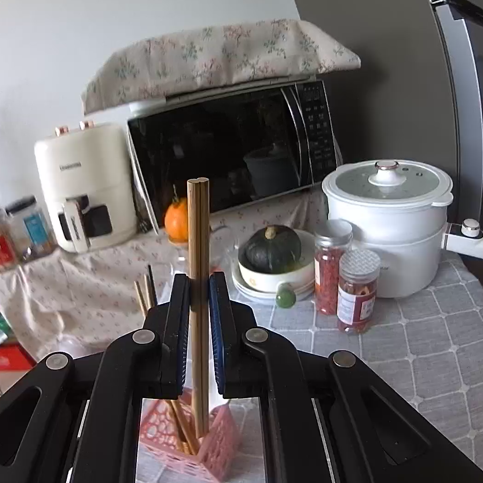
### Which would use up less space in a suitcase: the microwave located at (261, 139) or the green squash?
The green squash

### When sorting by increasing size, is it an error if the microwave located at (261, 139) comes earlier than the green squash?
Yes

